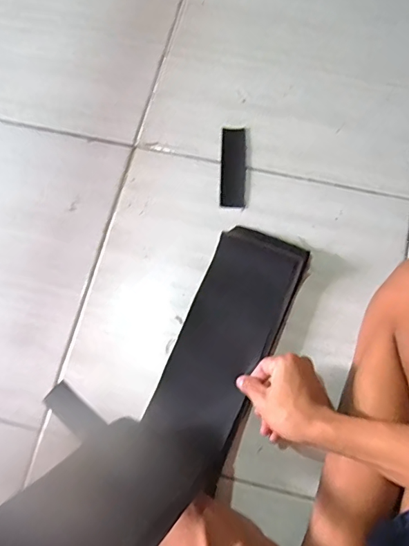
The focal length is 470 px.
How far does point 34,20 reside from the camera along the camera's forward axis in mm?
761

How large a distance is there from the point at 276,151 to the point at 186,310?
0.262 meters

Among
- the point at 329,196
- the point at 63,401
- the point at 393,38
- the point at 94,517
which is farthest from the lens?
the point at 393,38

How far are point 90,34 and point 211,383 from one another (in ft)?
1.847

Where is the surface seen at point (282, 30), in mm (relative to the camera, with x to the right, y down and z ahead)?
(120, -370, 709)

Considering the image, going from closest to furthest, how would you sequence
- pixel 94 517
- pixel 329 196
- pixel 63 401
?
pixel 94 517 → pixel 63 401 → pixel 329 196

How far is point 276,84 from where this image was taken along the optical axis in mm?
683

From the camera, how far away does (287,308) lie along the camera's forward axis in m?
0.575

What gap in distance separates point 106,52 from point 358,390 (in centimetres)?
60.3

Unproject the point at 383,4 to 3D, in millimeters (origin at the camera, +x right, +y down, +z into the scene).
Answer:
(282, -423, 723)

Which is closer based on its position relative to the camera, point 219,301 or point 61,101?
point 219,301

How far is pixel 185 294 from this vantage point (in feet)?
1.985

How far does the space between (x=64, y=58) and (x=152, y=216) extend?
30.2 centimetres

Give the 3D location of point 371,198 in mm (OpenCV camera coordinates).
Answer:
(229, -102, 625)

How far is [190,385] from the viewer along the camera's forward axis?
550mm

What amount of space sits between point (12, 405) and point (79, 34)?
0.556m

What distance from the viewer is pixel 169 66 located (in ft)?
2.304

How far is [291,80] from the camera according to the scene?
0.683m

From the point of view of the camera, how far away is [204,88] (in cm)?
68.8

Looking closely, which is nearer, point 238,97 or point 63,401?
point 63,401

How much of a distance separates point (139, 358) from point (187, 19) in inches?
20.46

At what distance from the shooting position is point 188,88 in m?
0.691

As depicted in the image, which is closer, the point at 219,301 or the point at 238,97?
the point at 219,301
